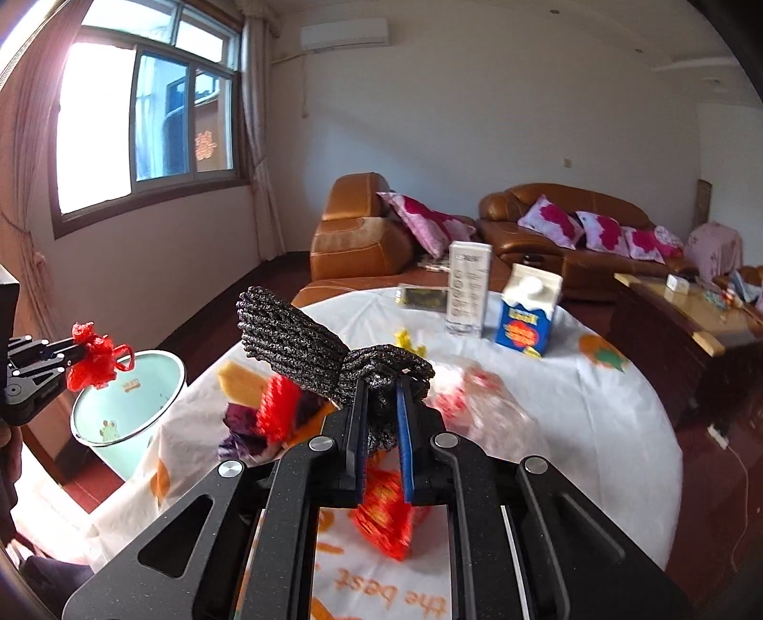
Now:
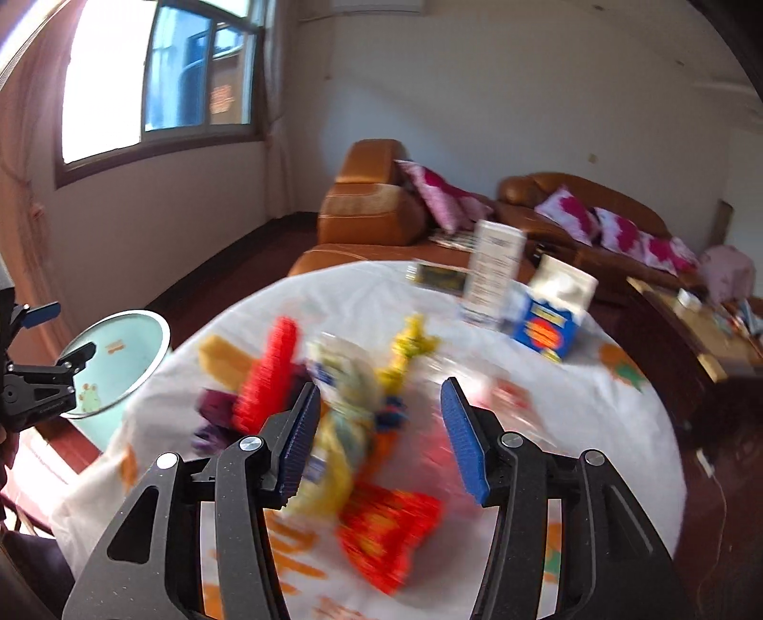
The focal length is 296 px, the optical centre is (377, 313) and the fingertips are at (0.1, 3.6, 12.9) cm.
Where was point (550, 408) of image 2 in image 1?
[533, 396]
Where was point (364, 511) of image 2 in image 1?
[373, 491]
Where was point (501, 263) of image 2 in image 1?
[475, 276]
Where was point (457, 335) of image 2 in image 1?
[443, 345]
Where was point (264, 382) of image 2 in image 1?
[277, 395]
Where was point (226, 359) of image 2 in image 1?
[242, 381]
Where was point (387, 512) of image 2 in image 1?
[392, 490]
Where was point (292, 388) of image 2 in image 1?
[301, 397]
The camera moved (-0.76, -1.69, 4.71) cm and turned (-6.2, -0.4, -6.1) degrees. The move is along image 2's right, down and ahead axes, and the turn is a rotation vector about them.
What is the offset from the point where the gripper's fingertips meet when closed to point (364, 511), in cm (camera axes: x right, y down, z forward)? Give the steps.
Match in image 1: (373, 491)
Lens distortion: too large to triangulate
Estimated depth ≈ 15.0 cm
Right of the camera ≈ -0.8 cm
Down from the camera ≈ 12.1 cm
Offset = (right, down, depth) - fingertips = (-0.8, 12.1, 15.0) - (0.1, 3.6, 12.9) = (-0.9, 8.5, 2.1) cm
Between the fingers? no
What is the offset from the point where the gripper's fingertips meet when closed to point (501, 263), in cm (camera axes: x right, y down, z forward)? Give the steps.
Match in image 1: (475, 276)
Lens distortion: too large to triangulate
Estimated depth ≈ 32.7 cm
Right of the camera ≈ 14.8 cm
Down from the camera ≈ -6.0 cm
Offset = (right, down, depth) - fingertips = (14.8, -6.0, 32.7) - (0.1, 3.6, 12.9) = (14.7, -9.6, 19.8) cm
Between the fingers? no
